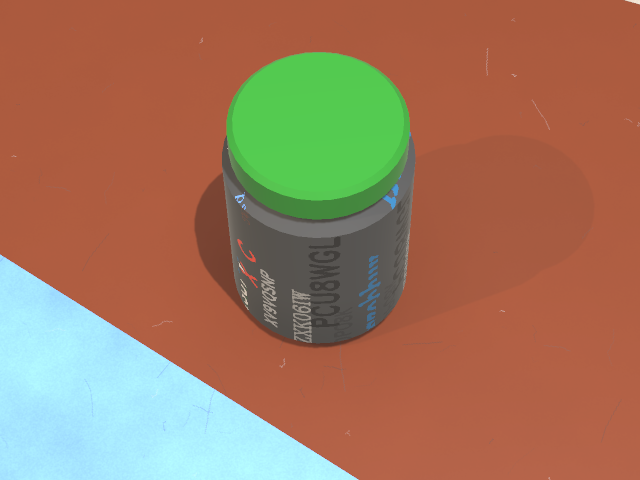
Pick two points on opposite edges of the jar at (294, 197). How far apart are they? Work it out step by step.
Physical size ≈ 6.2 cm
Edges: (226, 197), (412, 197)
Size in the image = 412 − 226 = 186 px
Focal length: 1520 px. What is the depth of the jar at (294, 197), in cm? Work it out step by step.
Depth = focal length × physical size / size in the image = 1520 × 6.2 / 186 = 50.7 cm
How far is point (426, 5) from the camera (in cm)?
64.4
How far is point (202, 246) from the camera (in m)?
0.58
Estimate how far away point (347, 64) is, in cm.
50.3
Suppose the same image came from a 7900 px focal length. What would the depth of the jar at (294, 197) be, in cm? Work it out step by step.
Depth = focal length × physical size / size in the image = 7900 × 6.2 / 186 = 263.3 cm
